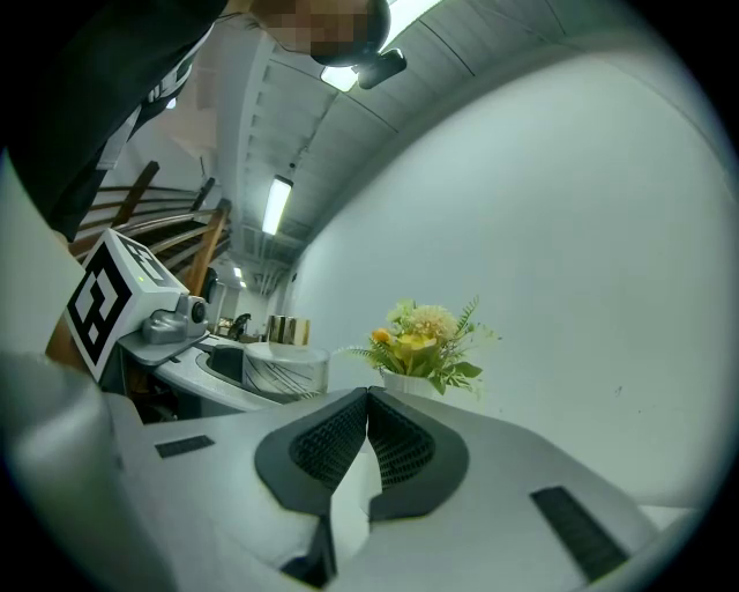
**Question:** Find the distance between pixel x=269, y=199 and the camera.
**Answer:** Close to 64.0 in.

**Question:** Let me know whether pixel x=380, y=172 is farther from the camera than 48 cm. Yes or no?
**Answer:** Yes.

